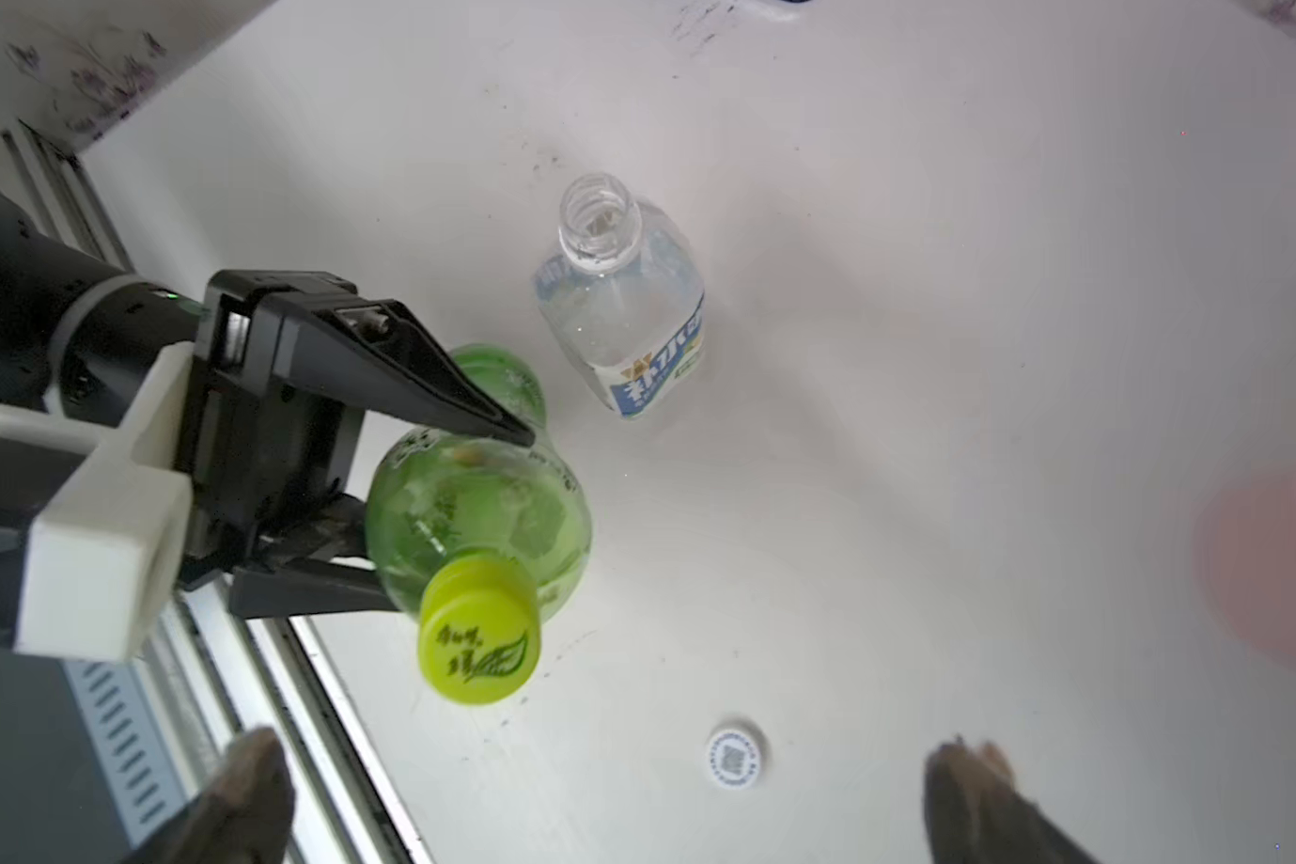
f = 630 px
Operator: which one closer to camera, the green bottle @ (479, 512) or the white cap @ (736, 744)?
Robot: green bottle
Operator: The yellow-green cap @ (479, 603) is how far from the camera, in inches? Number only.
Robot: 5.9
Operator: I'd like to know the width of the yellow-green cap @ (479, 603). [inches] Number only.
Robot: 1.1
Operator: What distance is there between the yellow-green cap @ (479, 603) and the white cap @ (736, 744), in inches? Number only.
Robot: 10.1
